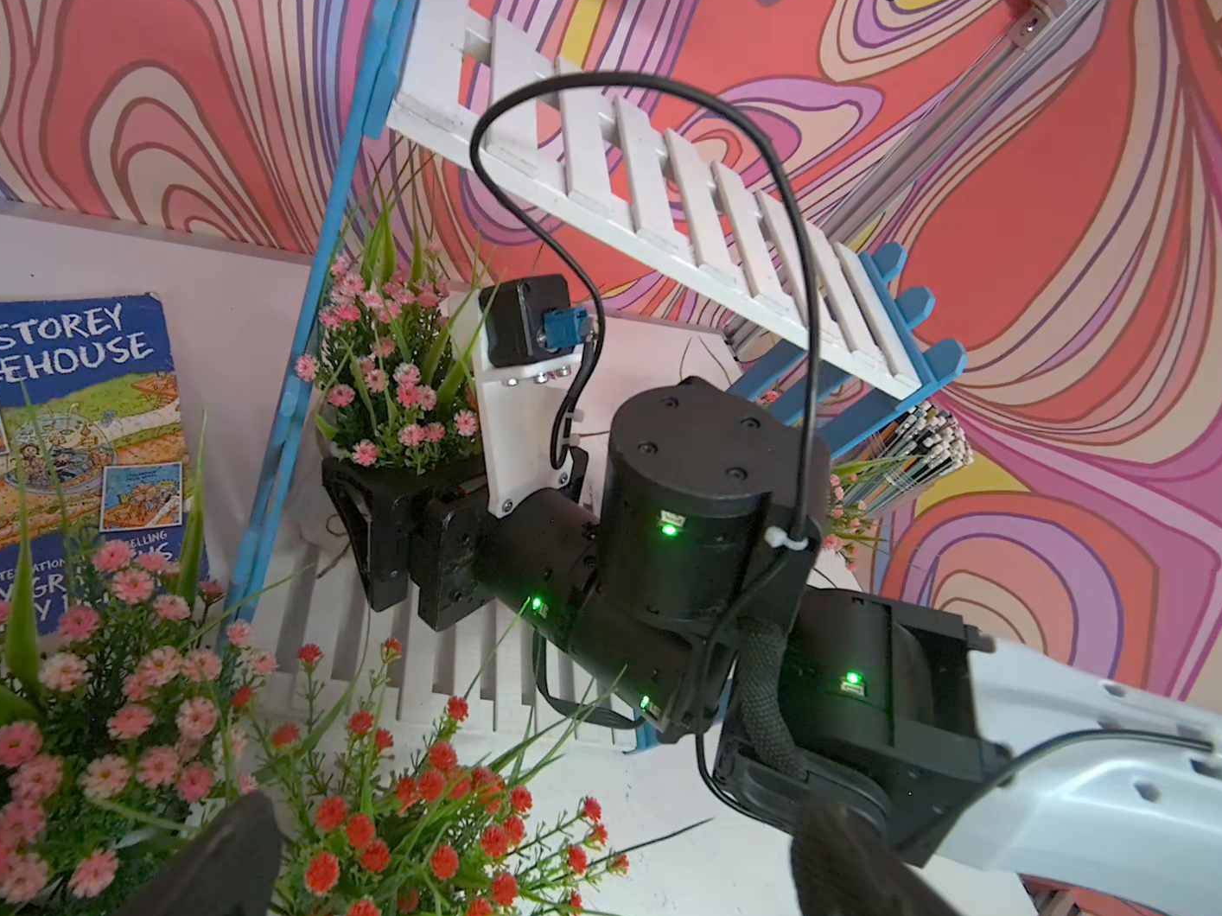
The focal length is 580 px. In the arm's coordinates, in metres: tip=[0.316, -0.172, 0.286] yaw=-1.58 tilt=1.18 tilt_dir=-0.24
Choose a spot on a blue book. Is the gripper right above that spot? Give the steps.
Blue book: at (31, 418)
Going straight down, the gripper lands at: (342, 890)
Offset right in the picture: about -0.179 m
Offset up in the picture: about 0.208 m
Picture right, in the arm's axes = (cos(yaw), sin(yaw)) = (cos(-1.58), sin(-1.58)) = (-0.009, -1.000)
Picture up, in the arm's axes = (-sin(yaw), cos(yaw)) = (1.000, -0.009)
Move = offset right * picture right + offset up * picture up = -0.179 * (-0.009, -1.000) + 0.208 * (1.000, -0.009) = (0.210, 0.177) m
New position = tip + move = (0.316, -0.172) + (0.210, 0.177) = (0.526, 0.005) m
Distance to move = sqrt(0.210^2 + 0.177^2) = 0.275 m
Lined up (within 0.02 m)? 0.275 >= 0.02, so no
